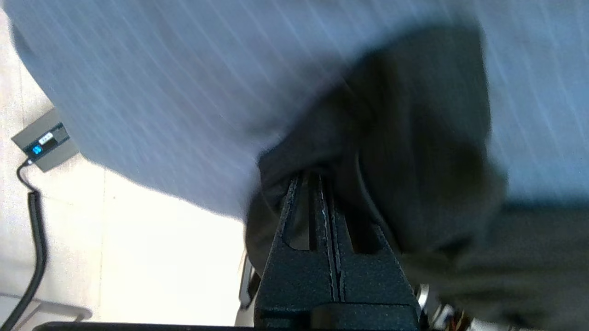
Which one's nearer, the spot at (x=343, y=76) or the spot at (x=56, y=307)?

the spot at (x=343, y=76)

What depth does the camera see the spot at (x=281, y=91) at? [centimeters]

10.5 cm

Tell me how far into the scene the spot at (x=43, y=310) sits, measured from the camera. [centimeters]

88.1 cm

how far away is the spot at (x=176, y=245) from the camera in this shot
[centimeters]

80.1 cm

